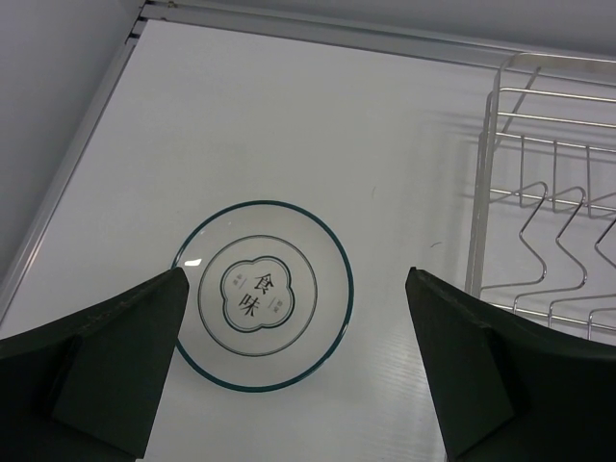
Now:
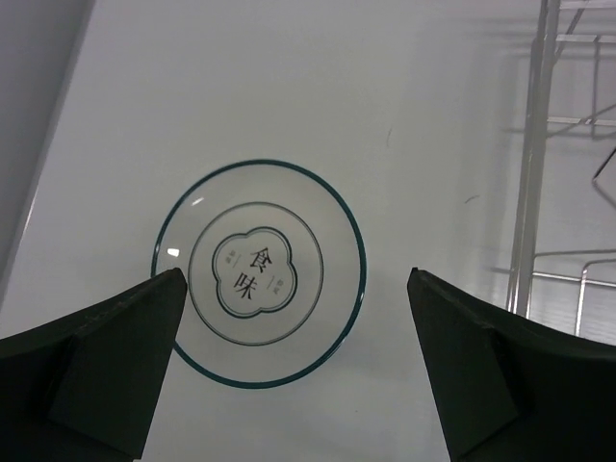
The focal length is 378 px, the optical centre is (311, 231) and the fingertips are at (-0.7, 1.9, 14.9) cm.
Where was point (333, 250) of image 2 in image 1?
[326, 279]
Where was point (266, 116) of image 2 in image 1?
[274, 166]
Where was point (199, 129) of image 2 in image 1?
[215, 171]
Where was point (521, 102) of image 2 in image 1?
[471, 176]
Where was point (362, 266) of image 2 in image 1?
[350, 292]
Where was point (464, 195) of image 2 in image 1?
[430, 241]
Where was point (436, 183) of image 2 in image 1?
[409, 230]
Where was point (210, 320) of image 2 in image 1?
[215, 333]
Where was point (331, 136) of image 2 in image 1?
[328, 186]
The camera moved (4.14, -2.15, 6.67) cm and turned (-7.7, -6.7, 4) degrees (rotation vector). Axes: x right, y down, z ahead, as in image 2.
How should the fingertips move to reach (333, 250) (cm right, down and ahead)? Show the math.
Match in image 1: (326, 279)
Lens distortion: small
With the camera's turn undone = (326, 279) rotated by (7.7, 6.7, -4) degrees = (372, 225)
Shift in x = 372 − 333 = 39 px
Pixels from centre = 372 − 311 = 61 px
Depth = (focal length × move right − pixels from centre × move ahead) / shift = (378 × 4.14 − 61 × 6.67) / 39 = (1564.92 − 406.87) / 39 = 1158.05 / 39 = 29.7 cm
Right of the camera = (x − centre x) × depth / focal length = (333 − 311) × 29.7 / 378 = 1.7 cm
Down from the camera = (y − centre y) × depth / focal length = (250 − 231) × 29.7 / 378 = 1.5 cm
From the fingertips = (right, down, depth) − fingertips = (1.7, 1.5, 29.7) − (-0.7, 1.9, 14.9) = (2.4, -0.4, 14.8) cm
Would the fingertips close on that exact spot? no
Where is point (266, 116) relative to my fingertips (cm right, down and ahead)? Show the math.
Match in image 1: (274, 166)
Lens distortion: small
With the camera's turn undone = (274, 166) rotated by (7.7, 6.7, -4) degrees = (312, 114)
Shift in x = 312 − 266 = 46 px
Pixels from centre = 312 − 311 = 1 px
Depth = (focal length × move right − pixels from centre × move ahead) / shift = (378 × 4.14 − 1 × 6.67) / 46 = (1564.92 − 6.67) / 46 = 1558.25 / 46 = 33.9 cm
Right of the camera = (x − centre x) × depth / focal length = (266 − 311) × 33.9 / 378 = -4.0 cm
Down from the camera = (y − centre y) × depth / focal length = (116 − 231) × 33.9 / 378 = -10.3 cm
From the fingertips = (right, down, depth) − fingertips = (-4.0, -10.3, 33.9) − (-0.7, 1.9, 14.9) = (-3.3, -12.2, 19.0) cm
Would the fingertips close on that exact spot? no
